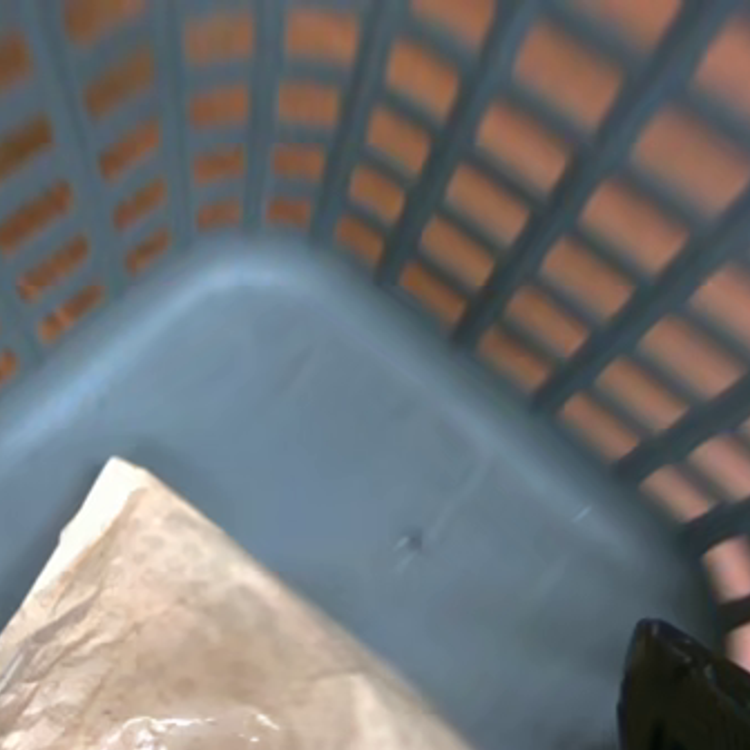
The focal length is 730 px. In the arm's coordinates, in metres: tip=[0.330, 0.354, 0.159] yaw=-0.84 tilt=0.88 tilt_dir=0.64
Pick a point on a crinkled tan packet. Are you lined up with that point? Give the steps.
Crinkled tan packet: pixel (213, 648)
Going straight down, the gripper lands at: (229, 694)
Gap right in the picture: about -0.005 m
Gap up in the picture: about 0.012 m
Picture right, in the arm's axes = (cos(yaw), sin(yaw)) = (cos(-0.84), sin(-0.84)) = (0.667, -0.745)
Picture up, in the arm's axes = (-sin(yaw), cos(yaw)) = (0.745, 0.667)
Move = gap right * picture right + gap up * picture up = -0.005 * (0.667, -0.745) + 0.012 * (0.745, 0.667) = (0.006, 0.012) m
New position = tip + move = (0.330, 0.354) + (0.006, 0.012) = (0.336, 0.366) m
Length of the move = sqrt(0.006^2 + 0.012^2) = 0.013 m
Lined up (within 0.02 m)? 0.013 < 0.02, so yes
